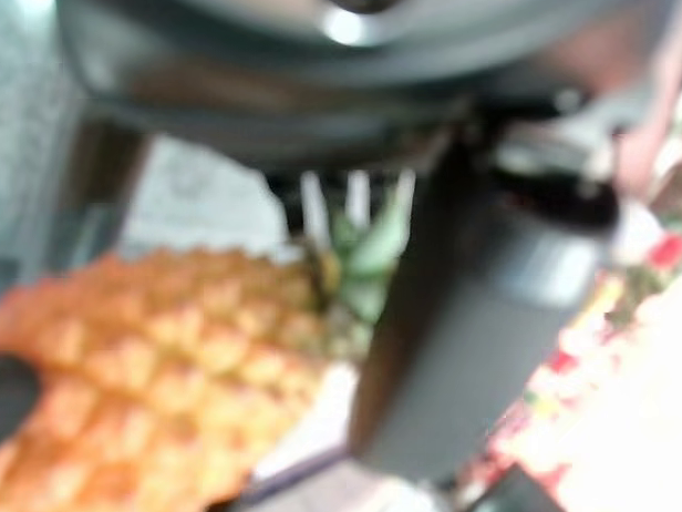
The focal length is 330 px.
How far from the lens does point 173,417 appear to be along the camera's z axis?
104mm

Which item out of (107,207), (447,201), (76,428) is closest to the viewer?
(447,201)

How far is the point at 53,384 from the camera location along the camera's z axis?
3.78 inches

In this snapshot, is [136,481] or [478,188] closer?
[478,188]

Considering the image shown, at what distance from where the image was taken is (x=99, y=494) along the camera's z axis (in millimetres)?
94

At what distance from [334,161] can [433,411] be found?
59 mm

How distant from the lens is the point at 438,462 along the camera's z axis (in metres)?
0.088

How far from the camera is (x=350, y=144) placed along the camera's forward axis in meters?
0.056

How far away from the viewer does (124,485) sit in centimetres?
9.7

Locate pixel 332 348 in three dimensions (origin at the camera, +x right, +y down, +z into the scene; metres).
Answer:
(-0.003, 0.039, 0.138)

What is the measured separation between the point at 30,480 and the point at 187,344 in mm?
49

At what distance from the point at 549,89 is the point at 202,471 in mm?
133

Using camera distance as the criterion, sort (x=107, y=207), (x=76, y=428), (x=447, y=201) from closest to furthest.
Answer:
(x=447, y=201)
(x=76, y=428)
(x=107, y=207)

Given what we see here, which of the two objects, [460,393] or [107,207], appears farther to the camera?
[107,207]

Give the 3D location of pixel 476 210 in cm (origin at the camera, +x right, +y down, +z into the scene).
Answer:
(2.9, -1.0, 7.0)

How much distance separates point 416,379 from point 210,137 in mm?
61

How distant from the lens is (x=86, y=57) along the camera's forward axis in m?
0.042

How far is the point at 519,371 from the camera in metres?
0.063

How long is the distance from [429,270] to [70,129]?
18.4 cm

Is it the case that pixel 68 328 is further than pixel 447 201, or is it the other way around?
pixel 68 328

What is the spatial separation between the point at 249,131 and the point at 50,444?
0.334ft

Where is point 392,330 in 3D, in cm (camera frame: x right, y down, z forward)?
(1.1, 1.6, 7.2)

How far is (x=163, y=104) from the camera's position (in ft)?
0.158
